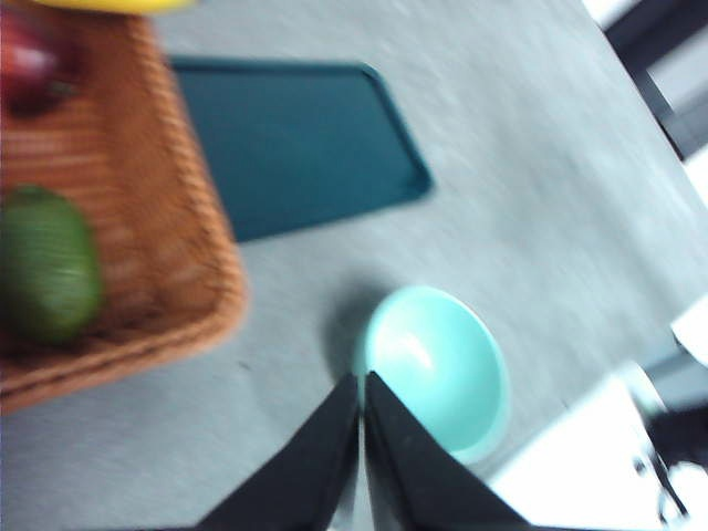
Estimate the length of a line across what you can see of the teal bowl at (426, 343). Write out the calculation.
Real span: about 12.5 cm
Edges: (374, 313), (507, 418)
Span in the image = sqrt((507 - 374)^2 + (418 - 313)^2) = 169 px
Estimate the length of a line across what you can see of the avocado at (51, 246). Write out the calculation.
Real span: about 7.9 cm
Edges: (51, 191), (51, 344)
Span in the image = 344 - 191 = 153 px
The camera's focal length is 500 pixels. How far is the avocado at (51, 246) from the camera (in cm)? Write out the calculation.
Distance = focal length * real span / span in the image = 500 * 7.9 / 153 = 25.8 cm
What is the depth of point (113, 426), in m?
0.283
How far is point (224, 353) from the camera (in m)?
0.332
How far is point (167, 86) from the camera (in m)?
0.322
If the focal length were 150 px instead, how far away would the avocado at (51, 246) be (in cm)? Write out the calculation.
Distance = focal length * real span / span in the image = 150 * 7.9 / 153 = 7.7 cm
